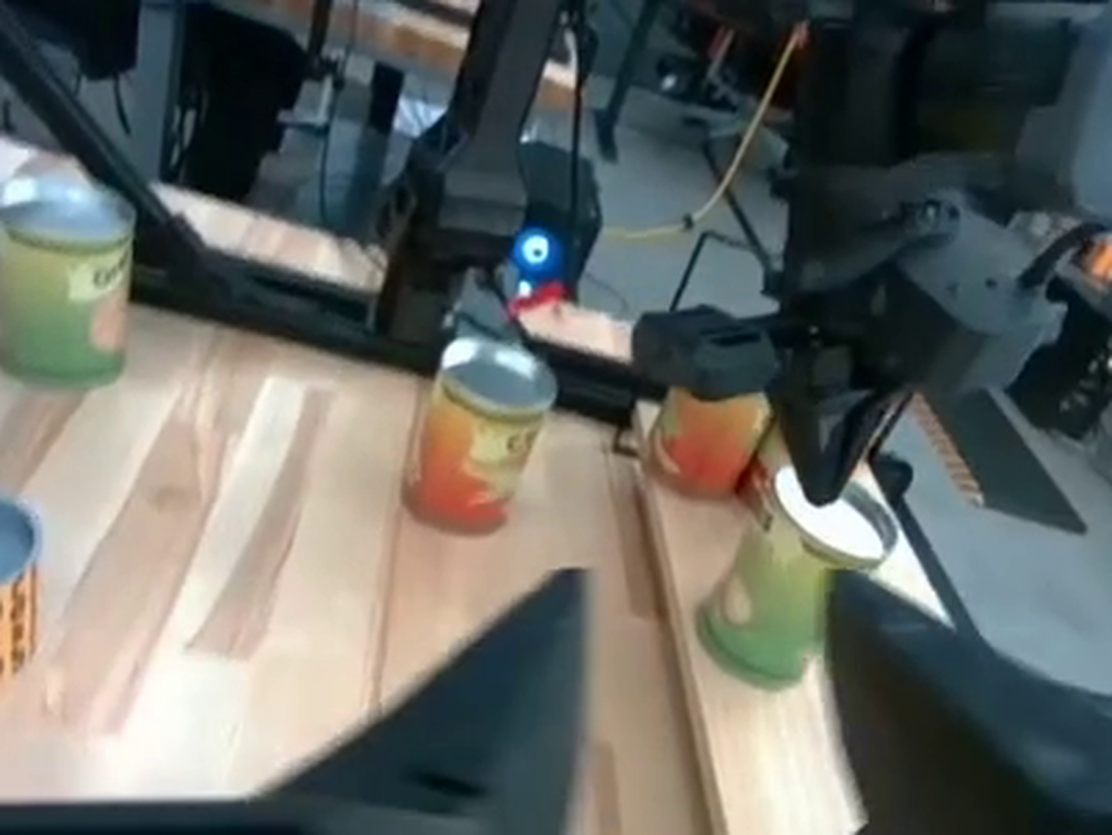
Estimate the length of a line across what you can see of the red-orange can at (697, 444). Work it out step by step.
Physical size ≈ 6.6 cm
Opposite edges: (650, 441), (755, 448)
Apparent size = sqrt((755 - 650)^2 + (448 - 441)^2) = 105 px
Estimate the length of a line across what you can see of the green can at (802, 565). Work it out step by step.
Physical size ≈ 11.1 cm
Opposite edges: (742, 675), (846, 487)
Apparent size = sqrt((846 - 742)^2 + (675 - 487)^2) = 215 px
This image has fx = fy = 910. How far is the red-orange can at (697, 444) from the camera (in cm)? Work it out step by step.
Distance = focal length * physical size / apparent size = 910 * 6.6 / 105 = 57.2 cm
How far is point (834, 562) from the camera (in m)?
0.427
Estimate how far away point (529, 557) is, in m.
0.547
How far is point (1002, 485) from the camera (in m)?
2.814
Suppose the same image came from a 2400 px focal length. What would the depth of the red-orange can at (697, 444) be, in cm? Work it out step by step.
Distance = focal length * physical size / apparent size = 2400 * 6.6 / 105 = 150.9 cm
